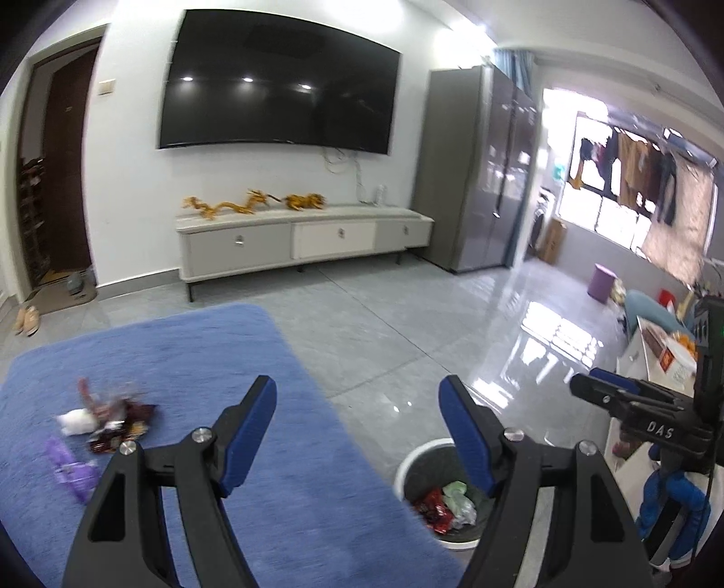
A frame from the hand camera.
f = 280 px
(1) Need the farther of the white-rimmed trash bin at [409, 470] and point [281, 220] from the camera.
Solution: point [281, 220]
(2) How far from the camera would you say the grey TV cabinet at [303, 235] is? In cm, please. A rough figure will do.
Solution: roughly 157 centimetres
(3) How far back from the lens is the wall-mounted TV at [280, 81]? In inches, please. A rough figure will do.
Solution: roughly 46 inches
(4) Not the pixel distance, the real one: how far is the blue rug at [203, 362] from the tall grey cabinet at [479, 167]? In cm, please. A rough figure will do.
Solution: roughly 210 centimetres
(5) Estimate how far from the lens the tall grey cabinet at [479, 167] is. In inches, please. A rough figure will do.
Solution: roughly 68 inches
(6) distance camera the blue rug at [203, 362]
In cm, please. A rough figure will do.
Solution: roughly 34 centimetres
